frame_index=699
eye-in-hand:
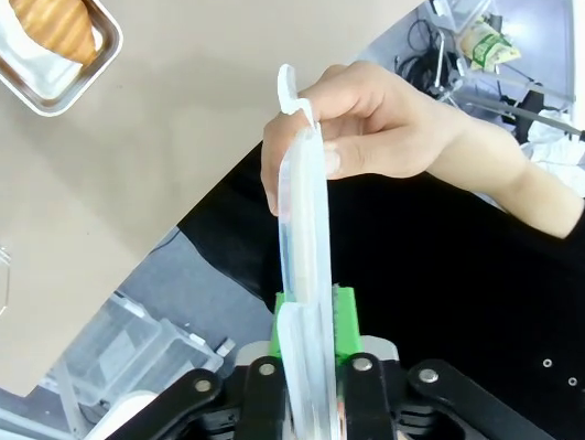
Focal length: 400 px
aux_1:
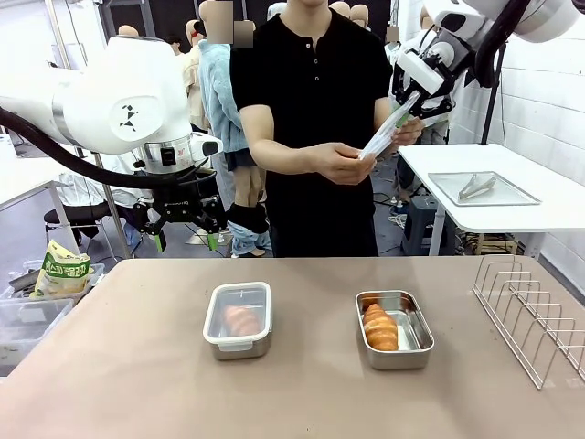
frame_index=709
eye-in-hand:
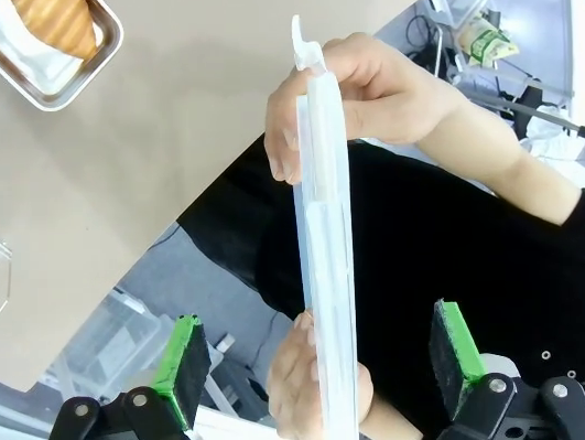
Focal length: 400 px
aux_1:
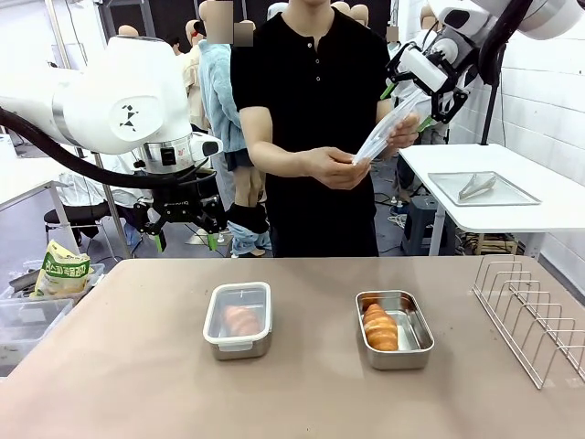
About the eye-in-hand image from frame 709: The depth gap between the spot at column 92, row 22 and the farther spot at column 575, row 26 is 0.89 m.
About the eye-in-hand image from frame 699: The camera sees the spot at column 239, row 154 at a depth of 0.59 m.
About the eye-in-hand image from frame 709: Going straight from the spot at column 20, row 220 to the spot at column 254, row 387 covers 1.85 m.
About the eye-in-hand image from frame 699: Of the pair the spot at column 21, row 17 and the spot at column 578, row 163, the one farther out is the spot at column 578, row 163.
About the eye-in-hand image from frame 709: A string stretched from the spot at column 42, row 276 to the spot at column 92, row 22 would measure 0.34 m.
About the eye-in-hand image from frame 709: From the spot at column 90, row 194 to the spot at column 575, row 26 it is 1.84 m.
